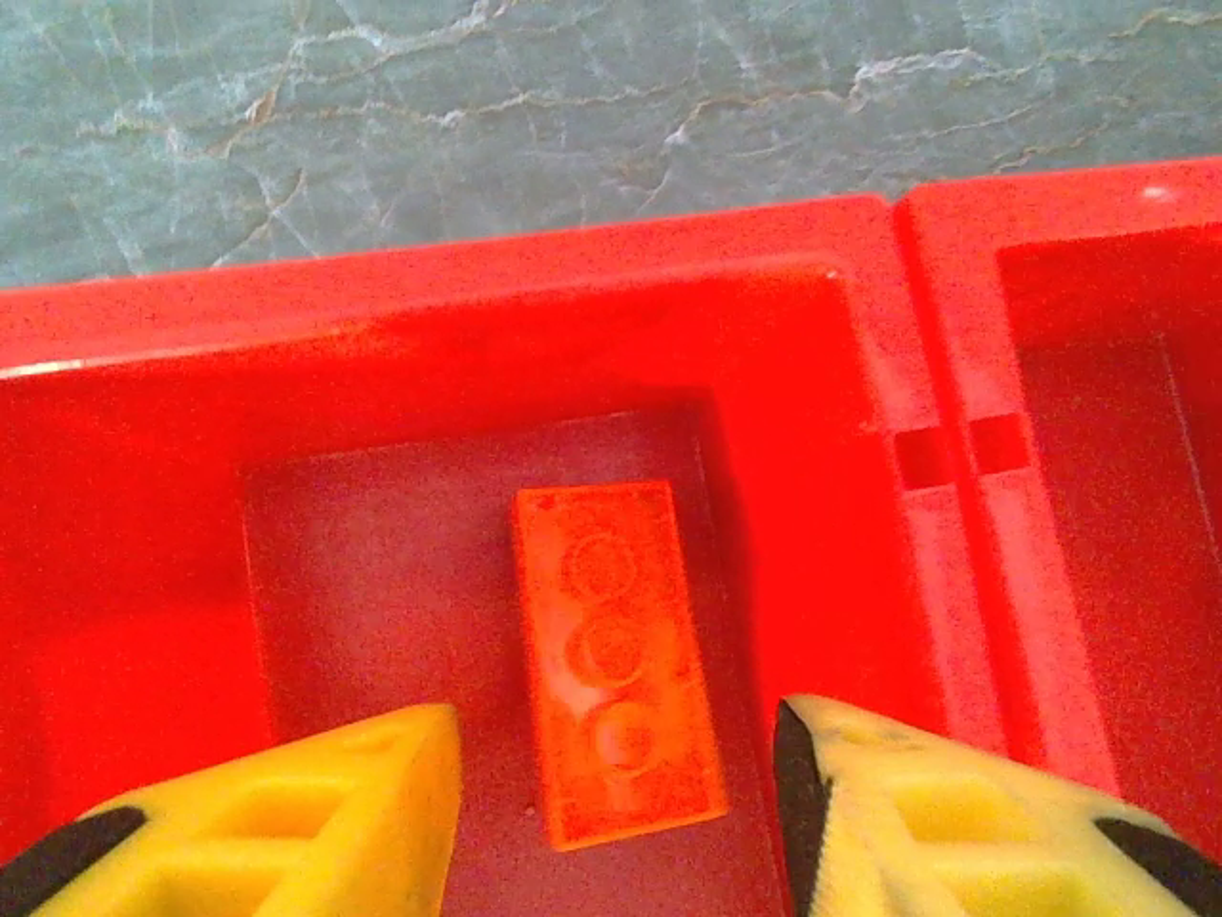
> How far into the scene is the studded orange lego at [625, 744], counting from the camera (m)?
Approximately 0.13 metres
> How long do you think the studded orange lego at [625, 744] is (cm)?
Approximately 6 centimetres
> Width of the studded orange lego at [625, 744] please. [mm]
Approximately 30 millimetres
